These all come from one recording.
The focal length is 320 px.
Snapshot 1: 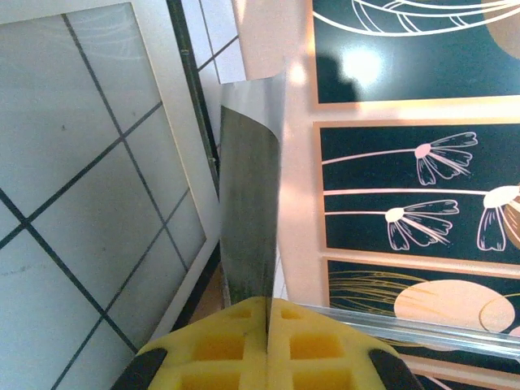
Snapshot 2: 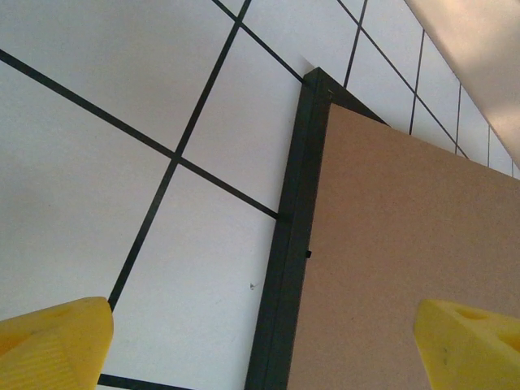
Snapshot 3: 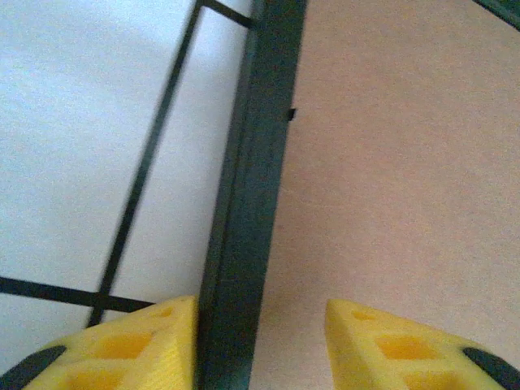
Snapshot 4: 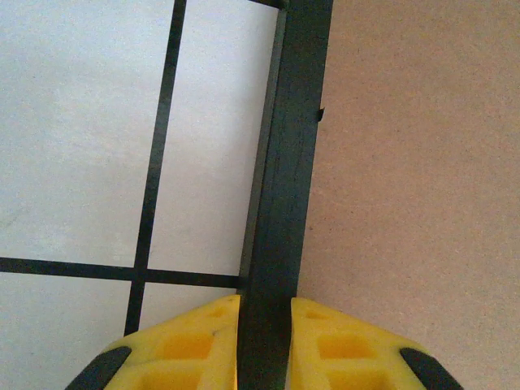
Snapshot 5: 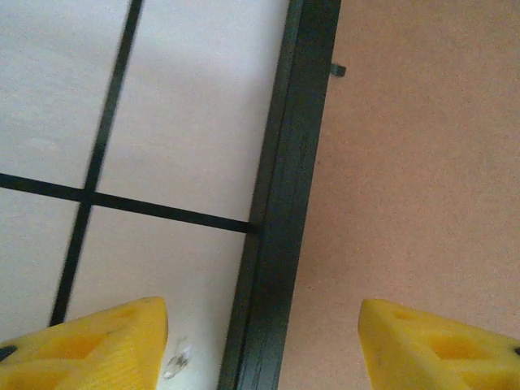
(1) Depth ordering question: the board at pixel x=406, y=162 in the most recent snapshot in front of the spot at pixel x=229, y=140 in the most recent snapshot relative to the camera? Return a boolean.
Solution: false
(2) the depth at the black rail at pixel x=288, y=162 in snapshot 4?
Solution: 9.5cm
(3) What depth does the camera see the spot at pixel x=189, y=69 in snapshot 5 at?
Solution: 11.1cm
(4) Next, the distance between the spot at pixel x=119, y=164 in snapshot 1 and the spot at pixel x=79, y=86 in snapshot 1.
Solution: 6.5cm
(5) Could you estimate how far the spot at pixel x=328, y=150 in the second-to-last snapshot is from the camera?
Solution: 11.6cm
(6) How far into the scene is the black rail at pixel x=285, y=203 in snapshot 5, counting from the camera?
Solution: 10.9cm
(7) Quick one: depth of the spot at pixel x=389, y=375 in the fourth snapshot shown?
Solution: 5.7cm
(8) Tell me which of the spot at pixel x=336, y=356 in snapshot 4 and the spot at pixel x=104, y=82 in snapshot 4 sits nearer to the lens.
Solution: the spot at pixel x=336, y=356 in snapshot 4
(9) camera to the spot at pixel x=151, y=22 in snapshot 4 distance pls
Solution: 10.5cm
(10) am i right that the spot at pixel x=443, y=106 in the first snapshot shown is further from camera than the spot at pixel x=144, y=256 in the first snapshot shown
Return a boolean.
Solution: true
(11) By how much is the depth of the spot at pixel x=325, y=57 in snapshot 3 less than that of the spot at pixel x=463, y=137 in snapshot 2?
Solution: 27.6cm
